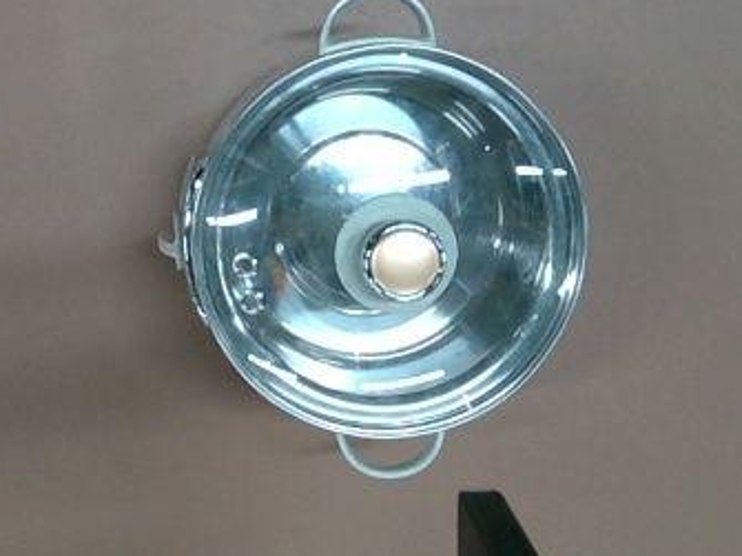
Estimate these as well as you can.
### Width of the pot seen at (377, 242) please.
24 centimeters

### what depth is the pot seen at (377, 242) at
47 centimeters

